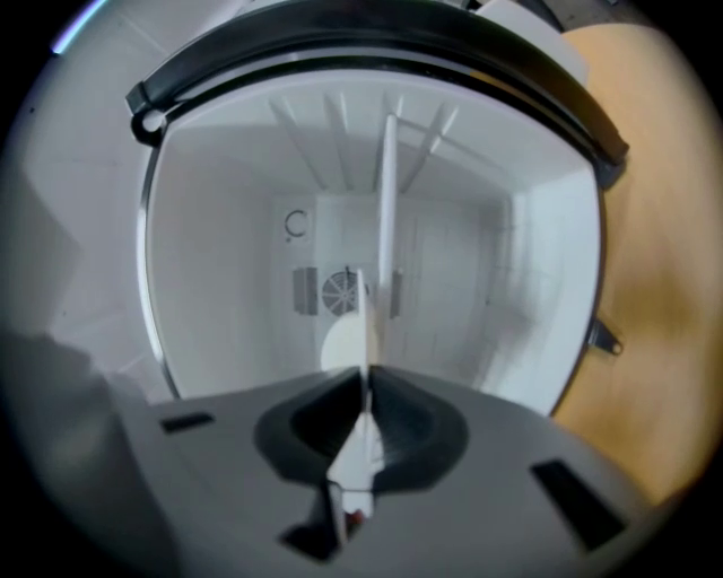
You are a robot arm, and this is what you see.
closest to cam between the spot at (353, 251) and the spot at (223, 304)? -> Depth-wise, of the spot at (353, 251) and the spot at (223, 304), the nearer is the spot at (223, 304).
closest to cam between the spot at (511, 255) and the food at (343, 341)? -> Depth-wise, of the spot at (511, 255) and the food at (343, 341), the nearer is the food at (343, 341).
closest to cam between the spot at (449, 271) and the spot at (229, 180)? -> Depth-wise, of the spot at (449, 271) and the spot at (229, 180), the nearer is the spot at (229, 180).
